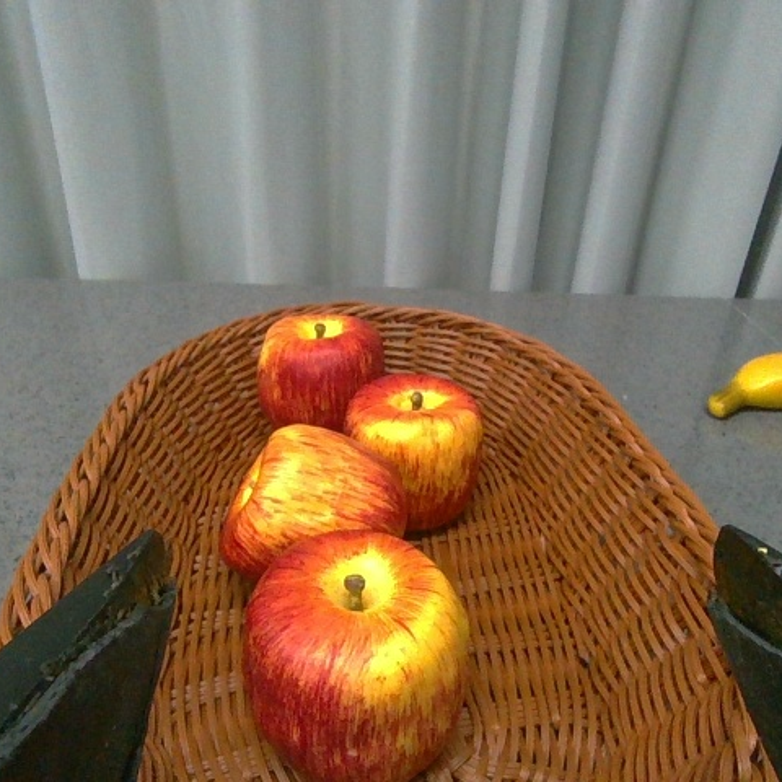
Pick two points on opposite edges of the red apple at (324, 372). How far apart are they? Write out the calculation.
Physical span ≈ 6.5 cm
Edge pixels: (258, 372), (383, 372)
Apparent span = 383 − 258 = 125 px
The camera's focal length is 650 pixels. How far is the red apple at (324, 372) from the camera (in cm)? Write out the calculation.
Distance = focal length × physical span / apparent span = 650 × 6.5 / 125 = 33.8 cm
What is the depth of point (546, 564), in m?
0.293
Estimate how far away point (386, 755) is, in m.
0.177
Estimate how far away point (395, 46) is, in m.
0.540
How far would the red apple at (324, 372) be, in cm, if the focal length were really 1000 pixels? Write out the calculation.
Distance = focal length × physical span / apparent span = 1000 × 6.5 / 125 = 52.0 cm
